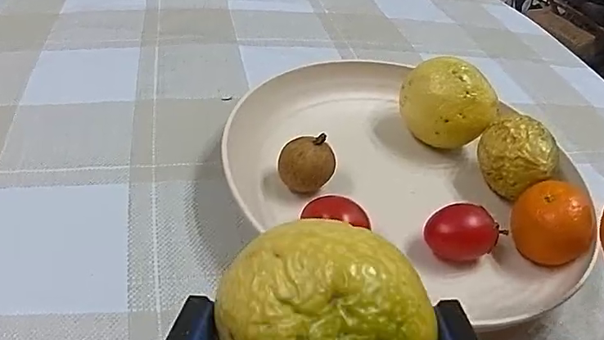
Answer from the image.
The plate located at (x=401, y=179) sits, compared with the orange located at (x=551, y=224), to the left in the photo.
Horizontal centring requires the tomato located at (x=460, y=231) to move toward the left.
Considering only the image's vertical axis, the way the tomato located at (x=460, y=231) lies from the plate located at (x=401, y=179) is down.
